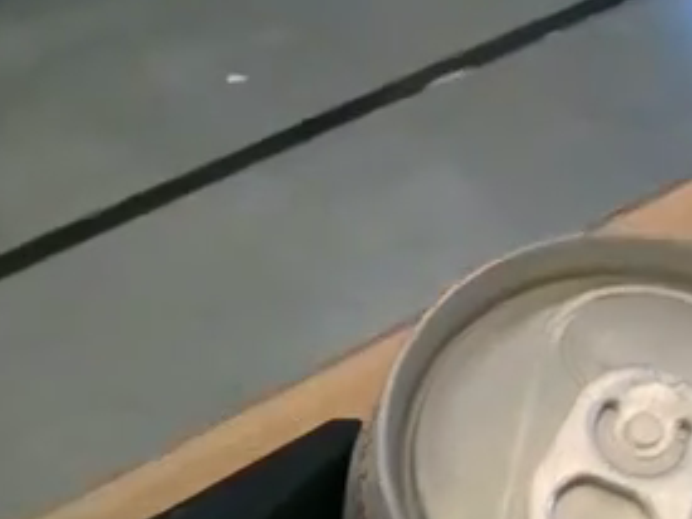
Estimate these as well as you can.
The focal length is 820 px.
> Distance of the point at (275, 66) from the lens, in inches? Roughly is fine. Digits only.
75
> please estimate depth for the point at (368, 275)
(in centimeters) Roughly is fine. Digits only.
142
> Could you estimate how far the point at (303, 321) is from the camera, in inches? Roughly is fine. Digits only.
54
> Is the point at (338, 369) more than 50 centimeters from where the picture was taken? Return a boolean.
False
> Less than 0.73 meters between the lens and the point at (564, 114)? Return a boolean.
False
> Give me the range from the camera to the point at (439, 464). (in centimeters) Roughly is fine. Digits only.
8
